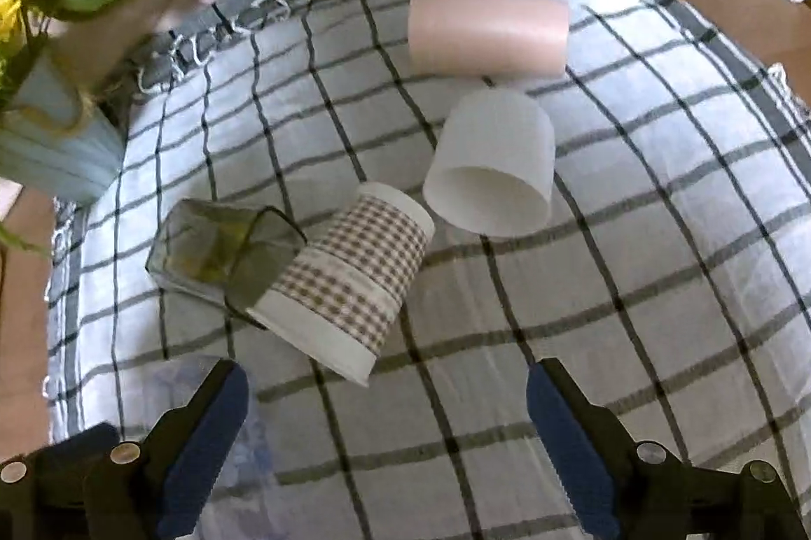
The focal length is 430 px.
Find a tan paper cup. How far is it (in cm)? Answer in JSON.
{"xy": [335, 305], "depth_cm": 18.9}
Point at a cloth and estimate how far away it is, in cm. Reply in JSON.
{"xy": [713, 276], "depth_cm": 19.1}
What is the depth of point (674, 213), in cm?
21.2
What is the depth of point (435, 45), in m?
0.26
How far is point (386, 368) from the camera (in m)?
0.23
